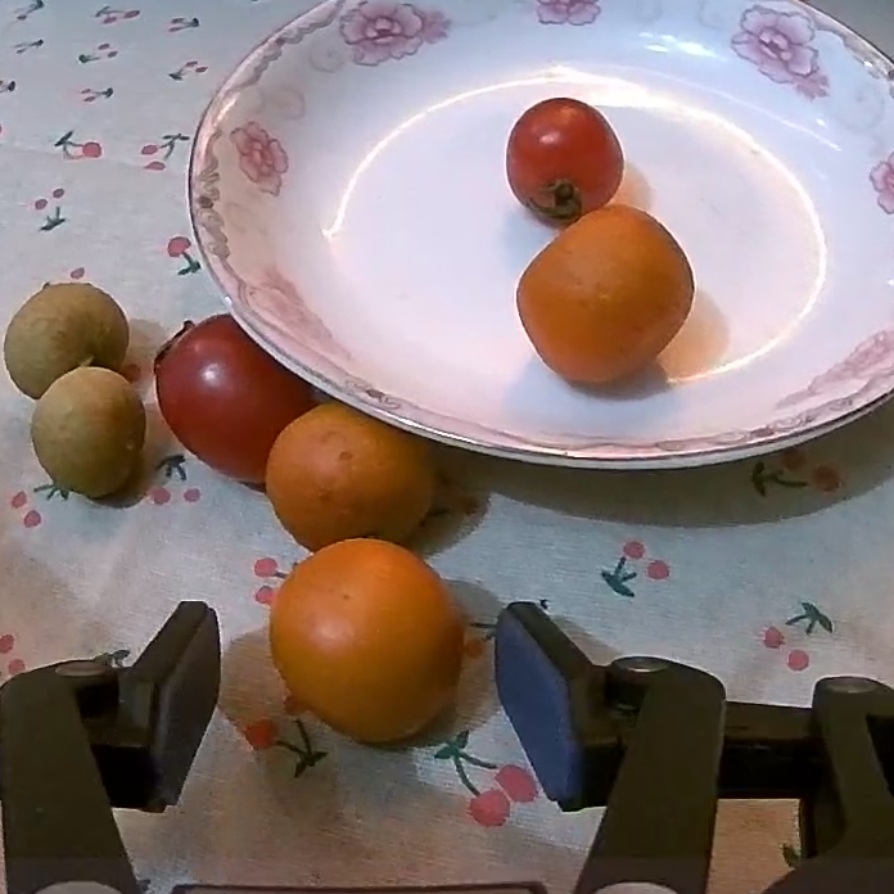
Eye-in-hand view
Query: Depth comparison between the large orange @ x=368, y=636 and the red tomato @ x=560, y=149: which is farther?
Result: It would be the red tomato.
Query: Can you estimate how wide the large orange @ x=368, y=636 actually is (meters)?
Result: Just about 0.033 meters.
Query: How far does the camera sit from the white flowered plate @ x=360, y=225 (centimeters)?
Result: Maybe 22.7 centimeters.
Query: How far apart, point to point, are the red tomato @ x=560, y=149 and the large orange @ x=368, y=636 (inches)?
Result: Roughly 4.7 inches in a straight line.
